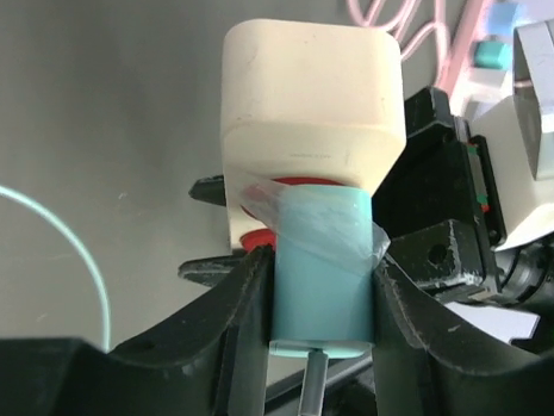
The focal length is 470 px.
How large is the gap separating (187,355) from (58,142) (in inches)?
10.08

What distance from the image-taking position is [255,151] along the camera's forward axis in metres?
0.12

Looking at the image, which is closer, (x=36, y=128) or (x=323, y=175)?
(x=323, y=175)

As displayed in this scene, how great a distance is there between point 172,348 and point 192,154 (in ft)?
0.98

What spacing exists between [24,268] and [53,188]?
0.05 m

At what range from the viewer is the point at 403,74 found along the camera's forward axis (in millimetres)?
563

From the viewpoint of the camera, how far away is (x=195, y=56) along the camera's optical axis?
0.34m

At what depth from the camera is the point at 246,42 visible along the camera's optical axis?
0.12 metres

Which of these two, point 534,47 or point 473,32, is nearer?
point 534,47

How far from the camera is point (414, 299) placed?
3.83 inches

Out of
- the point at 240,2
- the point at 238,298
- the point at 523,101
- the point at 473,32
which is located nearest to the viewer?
the point at 238,298

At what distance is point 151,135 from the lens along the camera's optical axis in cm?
33.3

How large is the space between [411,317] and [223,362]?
0.04 metres

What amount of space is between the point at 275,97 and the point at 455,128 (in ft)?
0.34

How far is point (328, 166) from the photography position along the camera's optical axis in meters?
0.12

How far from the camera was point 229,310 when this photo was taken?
9.6 centimetres

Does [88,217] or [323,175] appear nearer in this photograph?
[323,175]

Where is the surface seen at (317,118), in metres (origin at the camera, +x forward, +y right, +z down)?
(0.107, 0.010, -0.021)

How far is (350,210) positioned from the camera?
12.7cm

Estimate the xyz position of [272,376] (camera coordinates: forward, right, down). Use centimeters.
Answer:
(54.5, -0.5, 19.5)

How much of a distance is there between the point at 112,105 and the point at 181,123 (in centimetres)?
5.5

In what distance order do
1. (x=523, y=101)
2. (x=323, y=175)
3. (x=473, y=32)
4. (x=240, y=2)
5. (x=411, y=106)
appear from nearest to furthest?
(x=323, y=175), (x=523, y=101), (x=411, y=106), (x=240, y=2), (x=473, y=32)

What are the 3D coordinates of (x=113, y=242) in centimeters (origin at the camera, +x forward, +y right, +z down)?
(33.7, -11.3, 2.4)
